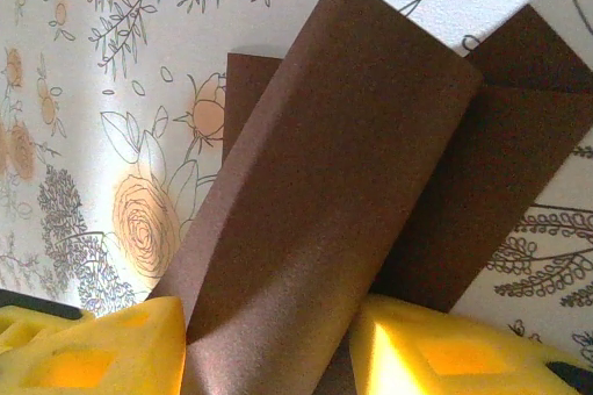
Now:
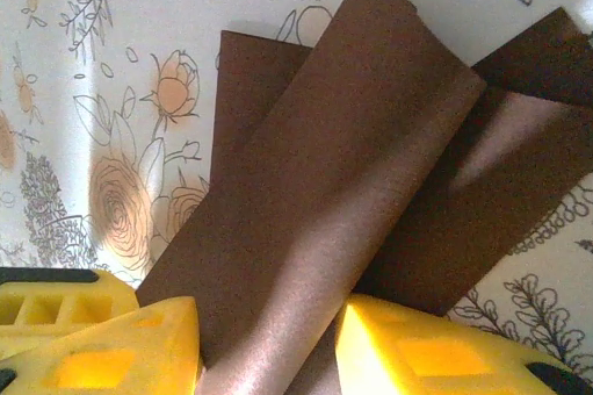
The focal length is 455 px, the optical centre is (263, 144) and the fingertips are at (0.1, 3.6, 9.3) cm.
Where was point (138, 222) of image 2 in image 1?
[165, 243]
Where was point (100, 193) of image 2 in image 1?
[125, 211]
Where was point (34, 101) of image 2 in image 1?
[57, 114]
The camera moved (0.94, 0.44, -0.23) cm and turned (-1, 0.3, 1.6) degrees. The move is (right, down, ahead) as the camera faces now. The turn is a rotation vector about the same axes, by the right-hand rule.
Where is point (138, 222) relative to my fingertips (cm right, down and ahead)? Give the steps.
Same point in image 1: (165, 243)
Lens distortion: small
With the camera's turn undone = (165, 243) rotated by (1, -0.3, -1.6) degrees = (166, 238)
Disparity in x = 166 − 138 = 28 px
Pixels from centre = 166 − 263 = -97 px
Depth = (focal length × move right − pixels from centre × move ahead) / disparity = (455 × 0.94 − (-97) × (-0.23)) / 28 = (427.7 − 22.31) / 28 = 405.39 / 28 = 14.5 cm
Right of the camera = (x − centre x) × depth / focal length = (138 − 263) × 14.5 / 455 = -4.0 cm
Down from the camera = (y − centre y) × depth / focal length = (222 − 144) × 14.5 / 455 = 2.5 cm
From the fingertips = (right, down, depth) − fingertips = (-4.0, 2.5, 14.5) − (0.1, 3.6, 9.3) = (-4.1, -1.1, 5.2) cm
If I closed now, would that point be between the fingertips? no
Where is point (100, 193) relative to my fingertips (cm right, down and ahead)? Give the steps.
Same point in image 1: (125, 211)
Lens distortion: small
With the camera's turn undone = (125, 211) rotated by (1, -0.3, -1.6) degrees = (125, 207)
Disparity in x = 125 − 100 = 25 px
Pixels from centre = 125 − 263 = -138 px
Depth = (focal length × move right − pixels from centre × move ahead) / disparity = (455 × 0.94 − (-138) × (-0.23)) / 25 = (427.7 − 31.74) / 25 = 395.96 / 25 = 15.8 cm
Right of the camera = (x − centre x) × depth / focal length = (100 − 263) × 15.8 / 455 = -5.7 cm
Down from the camera = (y − centre y) × depth / focal length = (193 − 144) × 15.8 / 455 = 1.7 cm
From the fingertips = (right, down, depth) − fingertips = (-5.7, 1.7, 15.8) − (0.1, 3.6, 9.3) = (-5.8, -1.9, 6.5) cm
If I closed now, would that point be between the fingertips? no
